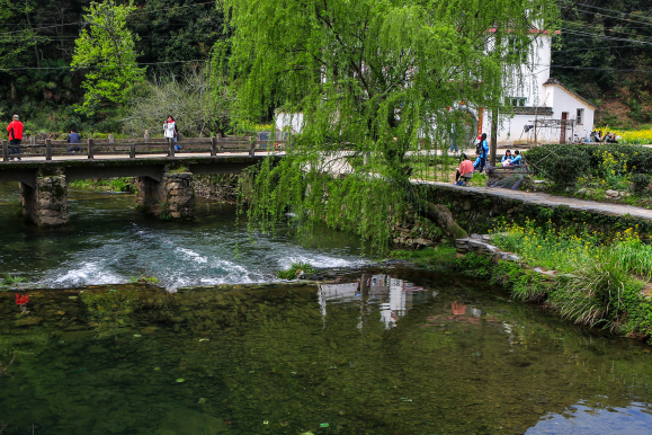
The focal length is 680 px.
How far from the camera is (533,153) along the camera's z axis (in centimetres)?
2050

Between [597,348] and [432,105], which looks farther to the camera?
[432,105]

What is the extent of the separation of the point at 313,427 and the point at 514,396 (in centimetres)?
291

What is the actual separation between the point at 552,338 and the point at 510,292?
268 centimetres

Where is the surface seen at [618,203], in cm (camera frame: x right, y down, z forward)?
(690, -31, 1683)

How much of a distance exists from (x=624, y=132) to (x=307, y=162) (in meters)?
35.5

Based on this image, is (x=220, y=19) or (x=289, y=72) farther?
(x=220, y=19)

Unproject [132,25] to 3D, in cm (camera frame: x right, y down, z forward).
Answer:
(-1342, -1325, 4631)

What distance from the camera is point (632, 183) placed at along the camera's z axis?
17323 mm

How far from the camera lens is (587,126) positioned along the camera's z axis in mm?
42066

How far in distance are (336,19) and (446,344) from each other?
718cm

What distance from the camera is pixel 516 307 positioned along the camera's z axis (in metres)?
13.5

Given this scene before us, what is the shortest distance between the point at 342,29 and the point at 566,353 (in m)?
7.80

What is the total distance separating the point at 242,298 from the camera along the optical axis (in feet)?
45.3

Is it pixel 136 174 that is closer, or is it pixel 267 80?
pixel 267 80

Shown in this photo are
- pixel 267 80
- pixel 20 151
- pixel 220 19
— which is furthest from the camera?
pixel 220 19

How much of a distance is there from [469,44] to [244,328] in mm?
7778

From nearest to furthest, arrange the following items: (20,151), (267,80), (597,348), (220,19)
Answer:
(597,348), (267,80), (20,151), (220,19)

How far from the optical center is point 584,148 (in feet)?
61.1

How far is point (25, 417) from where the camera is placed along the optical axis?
307 inches

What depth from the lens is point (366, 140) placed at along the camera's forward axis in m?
14.6

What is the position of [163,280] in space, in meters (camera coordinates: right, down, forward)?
(-3.71, 1.43, 15.14)

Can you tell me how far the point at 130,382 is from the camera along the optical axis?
9.12 metres
